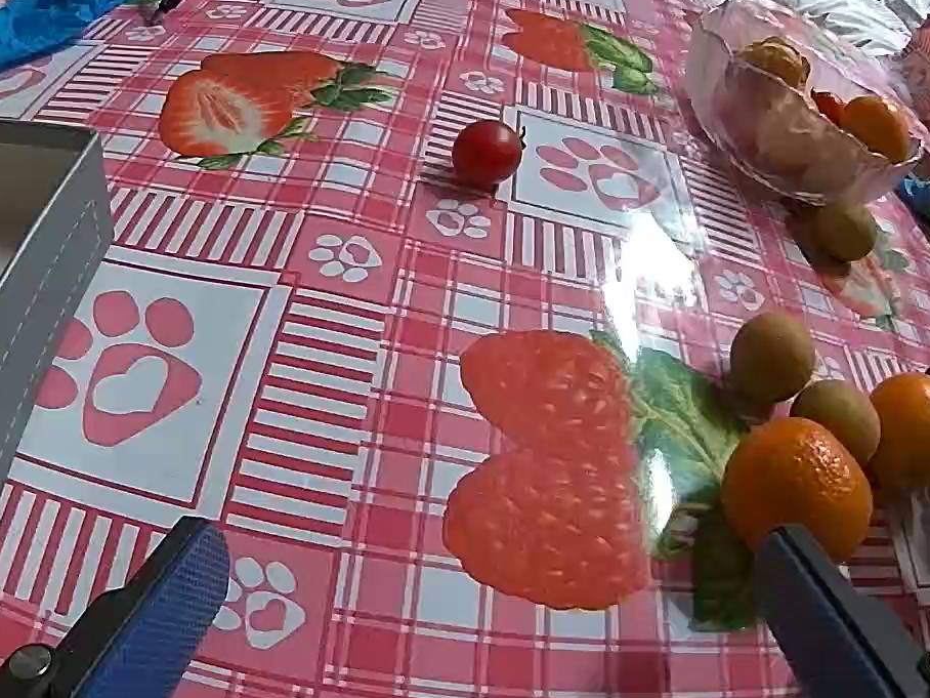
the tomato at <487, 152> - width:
0.02 metres
